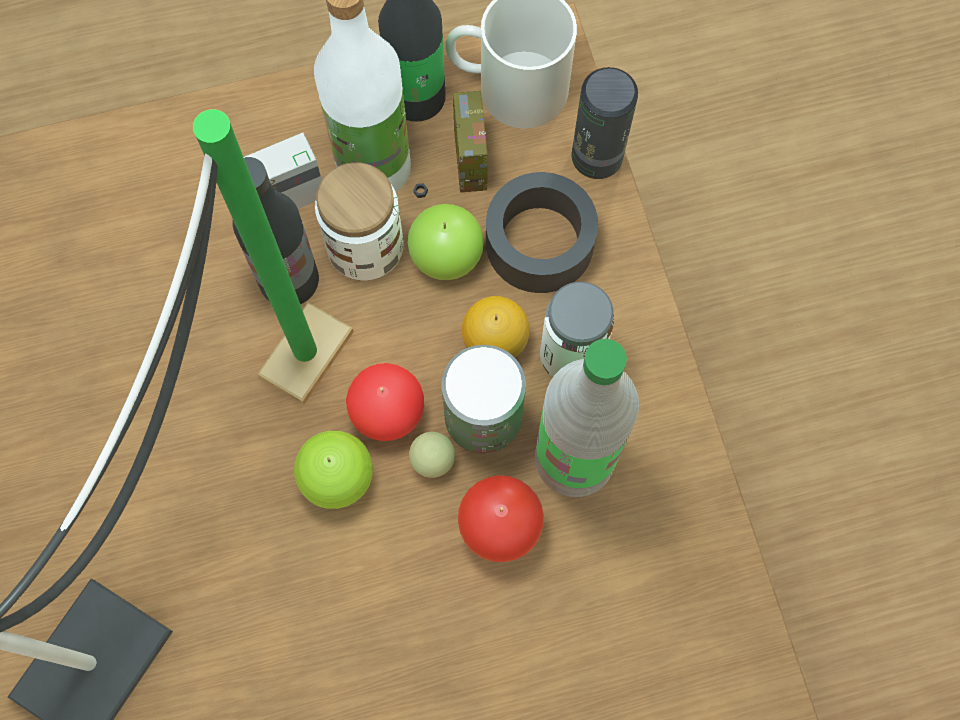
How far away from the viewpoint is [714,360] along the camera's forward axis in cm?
213.6

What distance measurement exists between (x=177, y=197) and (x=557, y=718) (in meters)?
0.63

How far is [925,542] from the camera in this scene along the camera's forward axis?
2038 mm

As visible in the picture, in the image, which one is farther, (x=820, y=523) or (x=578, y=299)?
(x=820, y=523)

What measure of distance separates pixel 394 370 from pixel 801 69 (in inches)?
57.56

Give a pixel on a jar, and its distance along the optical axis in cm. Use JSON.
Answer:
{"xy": [574, 324], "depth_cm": 108.7}

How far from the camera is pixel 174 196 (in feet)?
4.14

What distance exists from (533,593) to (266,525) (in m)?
0.26

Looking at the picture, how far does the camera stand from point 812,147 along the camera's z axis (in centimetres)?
226.3

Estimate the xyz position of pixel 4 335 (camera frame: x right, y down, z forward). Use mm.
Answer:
(-465, -24, 1214)

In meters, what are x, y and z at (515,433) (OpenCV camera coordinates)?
(0.033, 0.069, 1.163)

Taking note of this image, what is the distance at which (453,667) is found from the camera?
1.12 metres

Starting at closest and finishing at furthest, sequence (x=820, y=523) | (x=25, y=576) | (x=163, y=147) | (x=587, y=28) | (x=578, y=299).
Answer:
1. (x=25, y=576)
2. (x=578, y=299)
3. (x=163, y=147)
4. (x=820, y=523)
5. (x=587, y=28)

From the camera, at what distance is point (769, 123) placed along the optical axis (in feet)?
7.48

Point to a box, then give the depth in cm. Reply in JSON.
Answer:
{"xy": [470, 141], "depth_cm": 119.3}

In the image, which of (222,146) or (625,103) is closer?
(222,146)

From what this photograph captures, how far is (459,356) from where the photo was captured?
109.2cm

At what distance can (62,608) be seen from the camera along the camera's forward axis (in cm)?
113.2

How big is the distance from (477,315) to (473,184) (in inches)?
6.27
